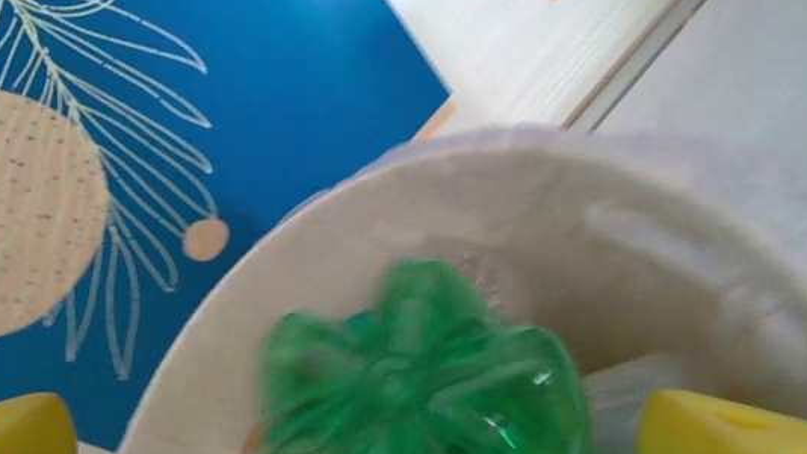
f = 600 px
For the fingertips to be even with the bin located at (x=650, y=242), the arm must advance 4 inches.
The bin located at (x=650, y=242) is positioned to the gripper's right.
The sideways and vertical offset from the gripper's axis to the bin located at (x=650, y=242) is 4 inches right and 1 inch down.
